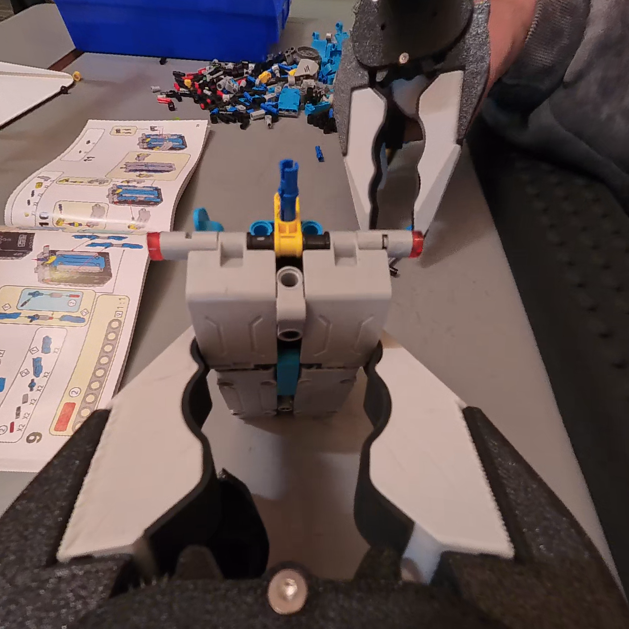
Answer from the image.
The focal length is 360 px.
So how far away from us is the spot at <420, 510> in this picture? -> The range from the camera to the spot at <420, 510> is 6.4 cm.
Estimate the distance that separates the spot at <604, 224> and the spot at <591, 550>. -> A straight line from the spot at <604, 224> to the spot at <591, 550> would be 31.6 cm long.
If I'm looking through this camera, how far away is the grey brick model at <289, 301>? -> The camera sees the grey brick model at <289, 301> at a depth of 9.7 cm.
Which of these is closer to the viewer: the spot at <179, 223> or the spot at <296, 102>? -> Of the two, the spot at <179, 223> and the spot at <296, 102>, the one nearest the camera is the spot at <179, 223>.
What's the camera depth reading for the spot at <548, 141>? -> The z-distance from the camera to the spot at <548, 141> is 34.2 cm.
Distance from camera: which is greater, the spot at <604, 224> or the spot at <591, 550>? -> From the camera's viewpoint, the farther of the spot at <604, 224> and the spot at <591, 550> is the spot at <604, 224>.
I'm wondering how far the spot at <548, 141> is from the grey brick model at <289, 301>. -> In the real scene, the grey brick model at <289, 301> and the spot at <548, 141> are separated by 34.8 cm, point to point.
